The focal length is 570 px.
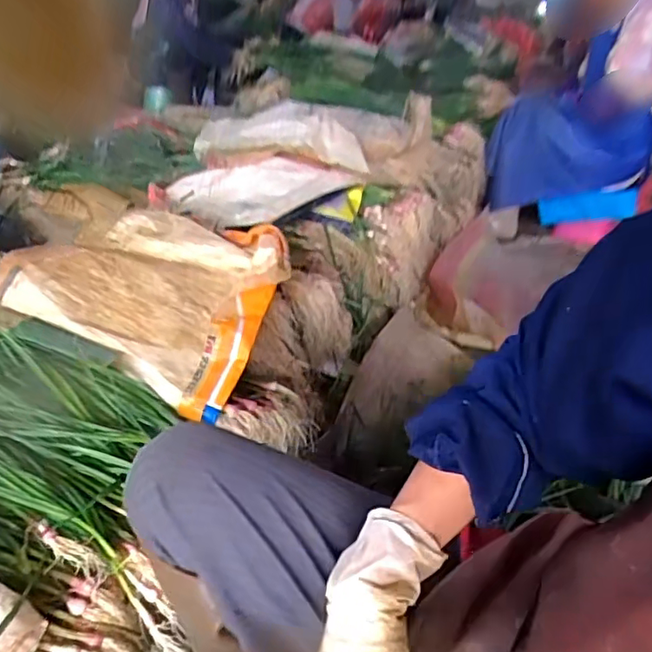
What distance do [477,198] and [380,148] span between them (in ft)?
2.386

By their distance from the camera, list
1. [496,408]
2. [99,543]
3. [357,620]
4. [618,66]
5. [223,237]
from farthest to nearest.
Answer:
[618,66], [223,237], [99,543], [496,408], [357,620]

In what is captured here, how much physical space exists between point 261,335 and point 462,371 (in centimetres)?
65.1

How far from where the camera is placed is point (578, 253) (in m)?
2.182

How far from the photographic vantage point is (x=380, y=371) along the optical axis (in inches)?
49.07

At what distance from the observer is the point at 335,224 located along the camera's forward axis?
1.283 m

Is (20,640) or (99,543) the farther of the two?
(99,543)

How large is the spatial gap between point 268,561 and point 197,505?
0.067m

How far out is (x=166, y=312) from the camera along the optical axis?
2.845 feet

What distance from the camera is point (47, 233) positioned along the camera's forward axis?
1.752 m

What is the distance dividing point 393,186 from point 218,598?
3.754 ft

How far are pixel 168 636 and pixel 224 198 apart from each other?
0.974m

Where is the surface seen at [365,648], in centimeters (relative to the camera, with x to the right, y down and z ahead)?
(2.4, 19.4, 33.5)

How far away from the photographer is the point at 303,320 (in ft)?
3.352

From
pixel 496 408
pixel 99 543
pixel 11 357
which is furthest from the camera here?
pixel 11 357

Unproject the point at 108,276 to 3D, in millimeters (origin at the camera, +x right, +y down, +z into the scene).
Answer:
(-354, -81, 916)

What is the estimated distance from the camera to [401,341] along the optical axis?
131.7cm

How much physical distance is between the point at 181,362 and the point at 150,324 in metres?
0.090

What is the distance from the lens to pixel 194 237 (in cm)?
99.9

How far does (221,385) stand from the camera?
77.6 cm

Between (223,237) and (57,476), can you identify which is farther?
(223,237)

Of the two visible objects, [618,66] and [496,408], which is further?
[618,66]

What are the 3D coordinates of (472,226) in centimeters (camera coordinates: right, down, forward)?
(48.9, -33.0, 191.8)
